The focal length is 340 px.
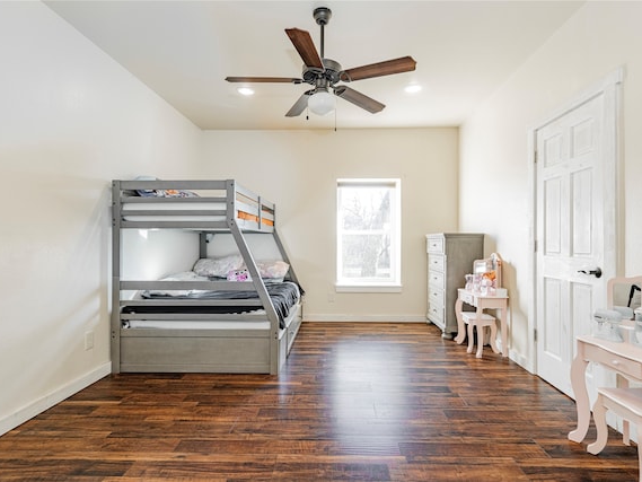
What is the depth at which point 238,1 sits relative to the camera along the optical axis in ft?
7.06

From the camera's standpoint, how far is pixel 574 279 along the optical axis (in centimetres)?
227

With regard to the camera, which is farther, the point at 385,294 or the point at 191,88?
the point at 385,294

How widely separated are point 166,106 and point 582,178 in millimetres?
3859

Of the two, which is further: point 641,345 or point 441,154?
point 441,154

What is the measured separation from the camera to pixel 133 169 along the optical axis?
3138 mm

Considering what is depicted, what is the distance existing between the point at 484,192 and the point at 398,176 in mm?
1179

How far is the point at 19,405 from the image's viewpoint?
2.03 meters

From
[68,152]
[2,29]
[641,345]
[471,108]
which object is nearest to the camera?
[641,345]

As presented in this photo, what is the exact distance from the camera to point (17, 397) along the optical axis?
2025 millimetres

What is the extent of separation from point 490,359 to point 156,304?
294cm

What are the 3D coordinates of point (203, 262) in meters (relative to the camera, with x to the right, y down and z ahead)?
(-1.44, 0.26, 4.25)

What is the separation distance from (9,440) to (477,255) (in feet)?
13.0

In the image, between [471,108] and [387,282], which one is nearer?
[471,108]

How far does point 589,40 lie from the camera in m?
2.12

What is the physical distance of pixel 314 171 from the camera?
15.1ft

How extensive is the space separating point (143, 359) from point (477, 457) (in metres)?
2.49

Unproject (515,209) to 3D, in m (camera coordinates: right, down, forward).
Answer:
(1.76, -0.29, 3.07)

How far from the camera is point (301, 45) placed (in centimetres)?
190

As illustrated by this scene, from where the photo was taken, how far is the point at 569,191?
2.33 meters

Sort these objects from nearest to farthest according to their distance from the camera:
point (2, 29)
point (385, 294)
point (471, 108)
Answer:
point (2, 29) → point (471, 108) → point (385, 294)

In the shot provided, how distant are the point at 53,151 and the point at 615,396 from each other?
3432 mm

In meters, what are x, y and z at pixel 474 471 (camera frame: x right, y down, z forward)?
(0.72, 1.08, 1.59)
